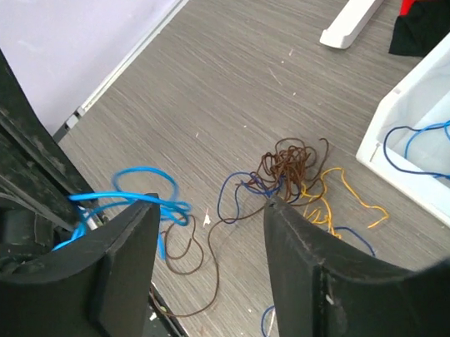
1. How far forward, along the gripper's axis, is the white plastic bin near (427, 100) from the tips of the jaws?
18.3cm
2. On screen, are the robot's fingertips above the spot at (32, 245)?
Yes
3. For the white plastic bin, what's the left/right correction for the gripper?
Right 20.8cm
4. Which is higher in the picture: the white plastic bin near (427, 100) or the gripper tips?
The white plastic bin near (427, 100)
